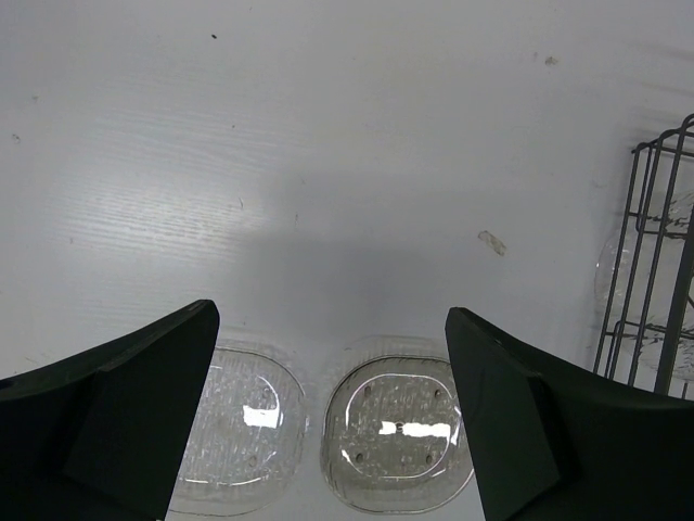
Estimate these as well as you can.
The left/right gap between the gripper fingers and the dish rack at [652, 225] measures 29.1 centimetres right.
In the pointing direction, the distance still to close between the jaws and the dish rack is 20.1 centimetres.
